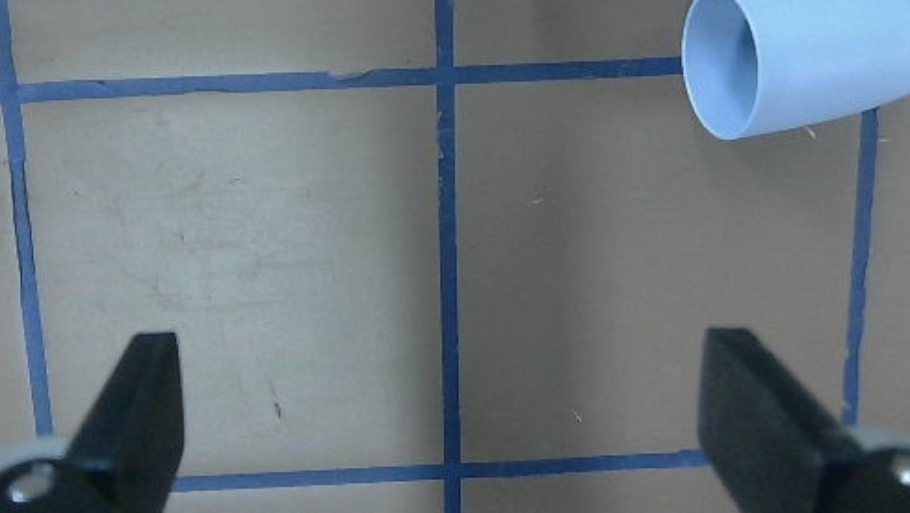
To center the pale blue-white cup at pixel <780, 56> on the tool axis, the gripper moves 17.1cm right and 2.5cm up.
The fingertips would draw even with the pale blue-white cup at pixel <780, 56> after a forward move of 26.0cm.
